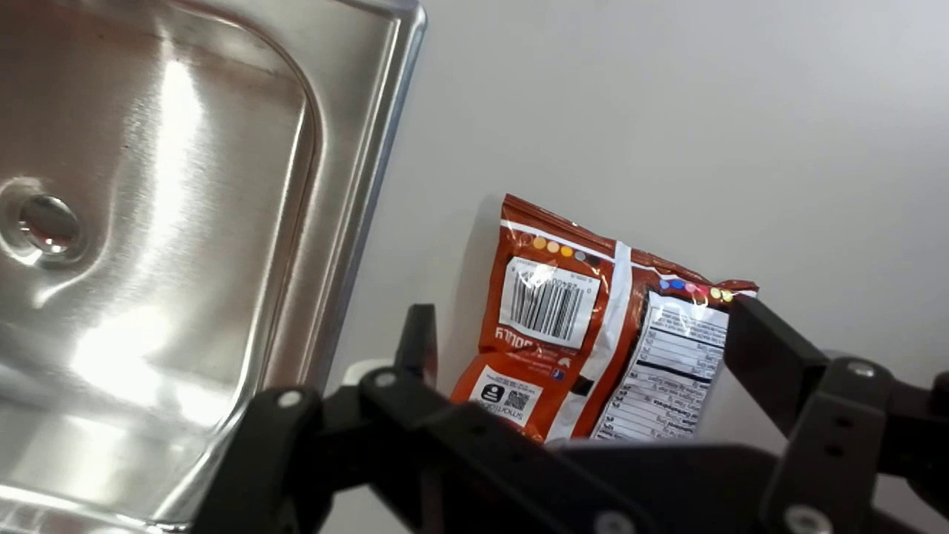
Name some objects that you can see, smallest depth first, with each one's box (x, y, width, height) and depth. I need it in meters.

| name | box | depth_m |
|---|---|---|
| brown snack bag | [452, 195, 259, 246] | 0.246 |
| stainless steel sink | [0, 0, 425, 533] | 0.268 |

